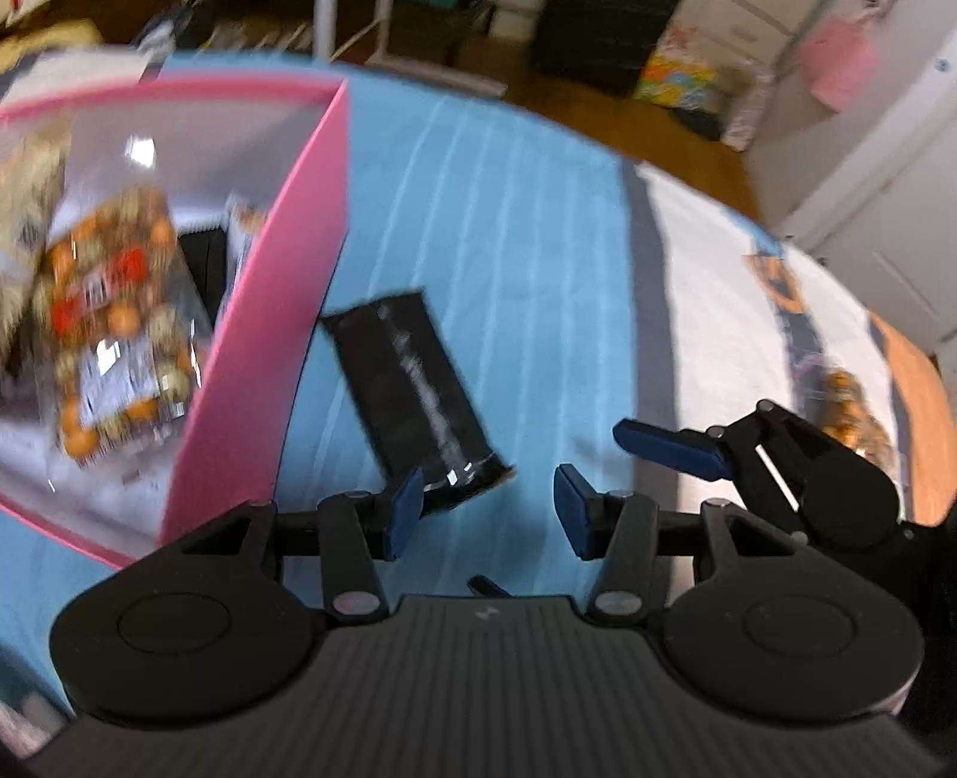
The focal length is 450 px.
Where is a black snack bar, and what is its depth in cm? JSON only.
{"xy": [417, 414], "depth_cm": 20.1}
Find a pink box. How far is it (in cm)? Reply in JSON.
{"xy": [267, 139], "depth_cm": 18.7}
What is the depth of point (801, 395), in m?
0.295
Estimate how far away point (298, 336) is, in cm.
19.9
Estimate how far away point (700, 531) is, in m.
0.087
